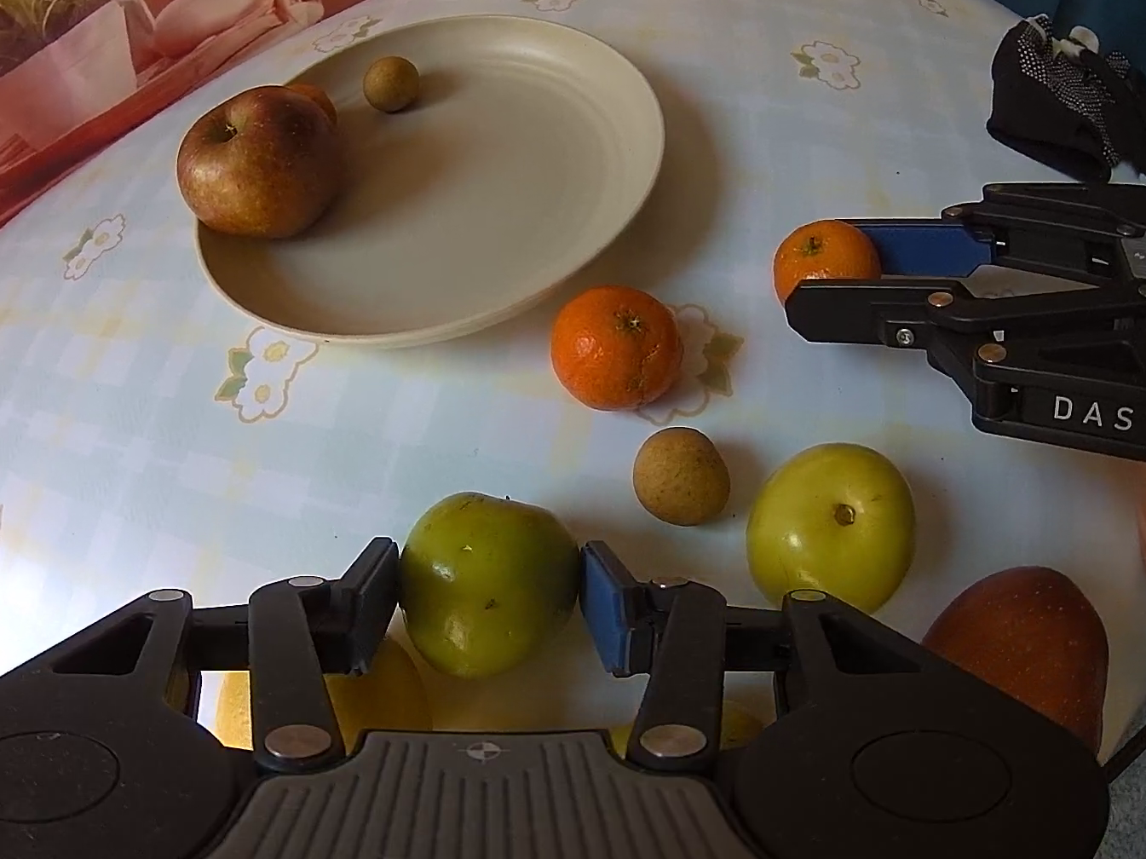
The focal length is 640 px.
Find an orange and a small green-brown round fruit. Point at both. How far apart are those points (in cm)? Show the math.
Orange: at (613, 339), depth ≈ 17.6 cm
Small green-brown round fruit: at (679, 474), depth ≈ 16.4 cm
Offset in the image plane ≈ 4.0 cm
Depth offset = 17.6 - 16.4 = 1.2 cm
Straight-line distance = √(offset in the image plane² + depth offset²) = √(4.0² + 1.2²) = 4.2 cm
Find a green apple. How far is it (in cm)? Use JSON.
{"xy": [831, 520], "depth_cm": 13.3}
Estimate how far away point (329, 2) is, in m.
0.466
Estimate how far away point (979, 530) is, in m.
0.156
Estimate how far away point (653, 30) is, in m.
0.293
